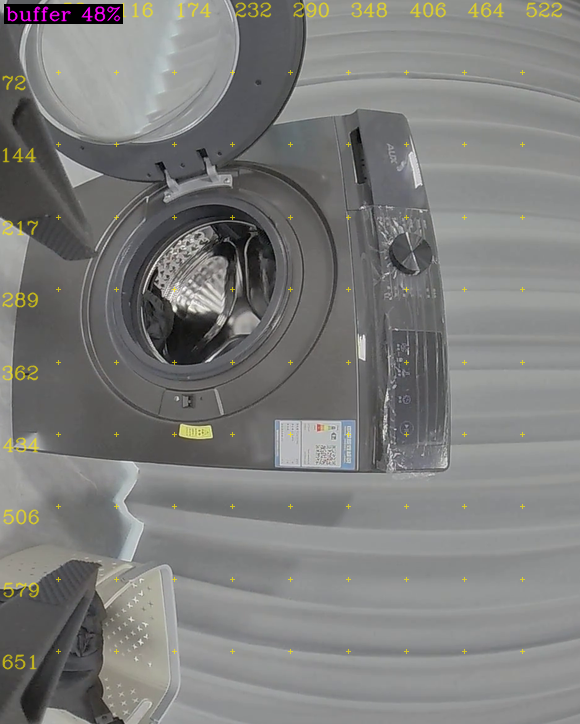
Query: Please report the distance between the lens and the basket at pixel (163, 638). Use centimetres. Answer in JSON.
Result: {"estimate_cm": 52.6}
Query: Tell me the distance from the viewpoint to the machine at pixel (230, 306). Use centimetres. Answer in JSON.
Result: {"estimate_cm": 81.0}
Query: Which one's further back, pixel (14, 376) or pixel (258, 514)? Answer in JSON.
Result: {"estimate": "pixel (258, 514)"}
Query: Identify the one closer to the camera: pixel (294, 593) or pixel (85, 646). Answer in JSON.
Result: {"estimate": "pixel (85, 646)"}
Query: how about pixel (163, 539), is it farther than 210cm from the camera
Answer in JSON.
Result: {"estimate": false}
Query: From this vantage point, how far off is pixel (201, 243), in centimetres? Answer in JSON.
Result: {"estimate_cm": 81.5}
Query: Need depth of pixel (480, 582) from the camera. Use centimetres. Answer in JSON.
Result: {"estimate_cm": 70.5}
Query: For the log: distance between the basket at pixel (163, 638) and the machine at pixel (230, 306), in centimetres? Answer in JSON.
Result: {"estimate_cm": 82.4}
